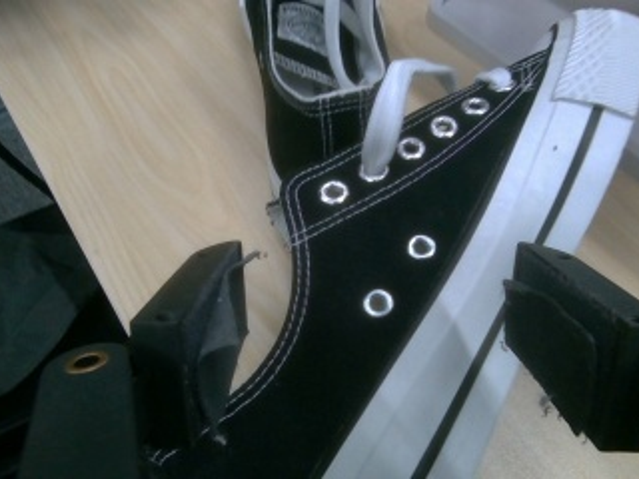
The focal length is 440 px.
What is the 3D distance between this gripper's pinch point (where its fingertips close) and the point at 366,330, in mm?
22

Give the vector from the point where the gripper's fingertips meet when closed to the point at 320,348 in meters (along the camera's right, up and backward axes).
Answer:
(-0.013, -0.024, -0.009)

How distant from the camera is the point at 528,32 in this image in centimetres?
30.0

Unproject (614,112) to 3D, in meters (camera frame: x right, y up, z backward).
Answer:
(0.095, 0.041, -0.136)

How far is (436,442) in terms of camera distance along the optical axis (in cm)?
11.6

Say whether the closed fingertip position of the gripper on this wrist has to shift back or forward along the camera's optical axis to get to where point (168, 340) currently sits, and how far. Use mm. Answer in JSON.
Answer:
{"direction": "back", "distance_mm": 46}

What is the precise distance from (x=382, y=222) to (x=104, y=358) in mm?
89

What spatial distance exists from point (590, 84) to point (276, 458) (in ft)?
0.490

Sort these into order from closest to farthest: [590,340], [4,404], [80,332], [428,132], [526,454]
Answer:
[590,340] → [428,132] → [526,454] → [4,404] → [80,332]

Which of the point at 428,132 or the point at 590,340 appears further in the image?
the point at 428,132

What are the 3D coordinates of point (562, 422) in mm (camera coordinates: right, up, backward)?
(100, -75, -173)

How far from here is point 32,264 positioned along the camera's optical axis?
12.57 inches

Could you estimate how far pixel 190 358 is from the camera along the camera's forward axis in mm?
68

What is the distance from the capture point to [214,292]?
0.261 feet

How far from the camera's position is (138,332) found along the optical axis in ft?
0.219

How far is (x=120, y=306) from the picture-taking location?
0.200 metres

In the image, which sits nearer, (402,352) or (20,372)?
(402,352)

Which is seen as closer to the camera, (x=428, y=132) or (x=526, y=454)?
(x=428, y=132)

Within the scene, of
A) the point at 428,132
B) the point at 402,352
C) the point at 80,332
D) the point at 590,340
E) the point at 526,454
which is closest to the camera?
the point at 590,340

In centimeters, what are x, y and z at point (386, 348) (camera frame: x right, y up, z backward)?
(1.9, -3.1, -12.1)

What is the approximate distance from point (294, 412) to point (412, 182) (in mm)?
78

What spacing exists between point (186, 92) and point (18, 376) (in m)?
0.191

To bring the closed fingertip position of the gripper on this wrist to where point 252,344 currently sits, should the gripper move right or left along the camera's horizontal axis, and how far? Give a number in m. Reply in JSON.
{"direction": "left", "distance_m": 0.042}

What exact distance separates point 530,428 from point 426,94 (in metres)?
0.195

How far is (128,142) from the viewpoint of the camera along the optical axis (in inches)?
9.95

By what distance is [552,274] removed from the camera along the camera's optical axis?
3.19 inches

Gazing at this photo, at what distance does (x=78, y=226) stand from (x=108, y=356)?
182 mm
